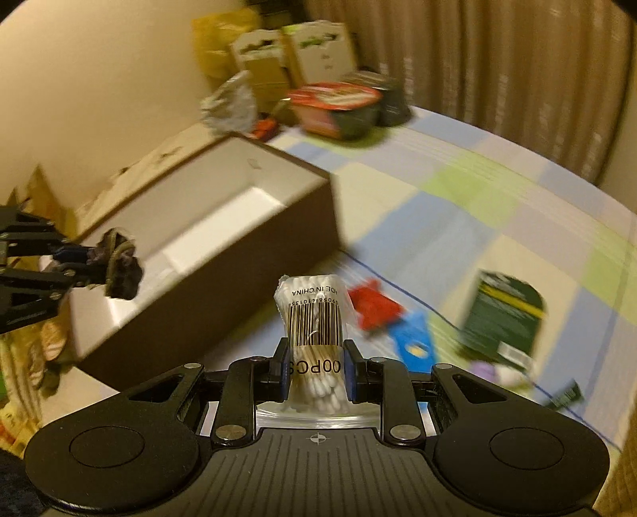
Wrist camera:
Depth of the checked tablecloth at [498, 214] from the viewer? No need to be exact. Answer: Looks like 38 centimetres.
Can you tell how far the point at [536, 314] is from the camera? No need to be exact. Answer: That's 26 centimetres.
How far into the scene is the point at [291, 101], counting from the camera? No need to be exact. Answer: It's roughly 53 centimetres from the lens.
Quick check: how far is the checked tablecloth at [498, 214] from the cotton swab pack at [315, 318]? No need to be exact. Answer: About 39 centimetres apart.
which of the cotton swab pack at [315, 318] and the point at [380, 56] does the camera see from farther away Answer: The point at [380, 56] lies farther out.
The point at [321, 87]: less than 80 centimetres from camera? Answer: Yes
